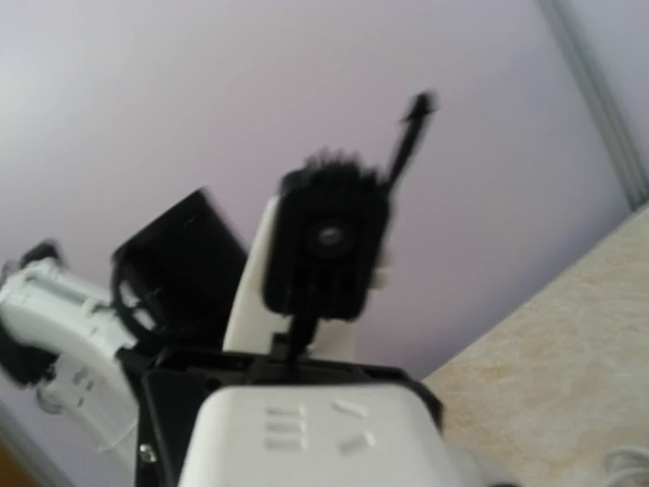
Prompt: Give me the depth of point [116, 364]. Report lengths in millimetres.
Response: 315

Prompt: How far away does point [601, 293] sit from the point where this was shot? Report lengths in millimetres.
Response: 647

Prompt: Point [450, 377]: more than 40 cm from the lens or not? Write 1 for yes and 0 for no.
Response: 1

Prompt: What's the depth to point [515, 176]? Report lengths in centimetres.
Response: 75.5

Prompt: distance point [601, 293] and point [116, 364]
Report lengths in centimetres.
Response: 61.1

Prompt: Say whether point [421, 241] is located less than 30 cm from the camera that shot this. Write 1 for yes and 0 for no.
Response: 0

